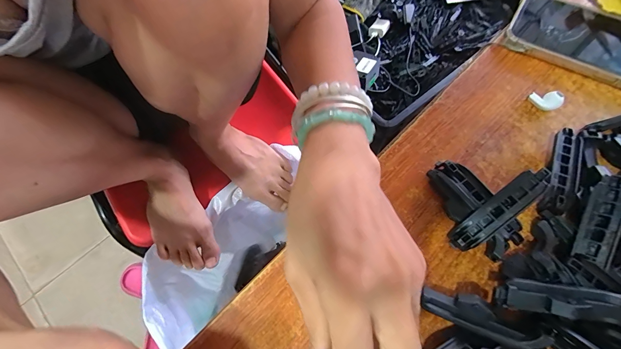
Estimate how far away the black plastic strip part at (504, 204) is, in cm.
20.2
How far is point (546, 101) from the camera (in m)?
0.25
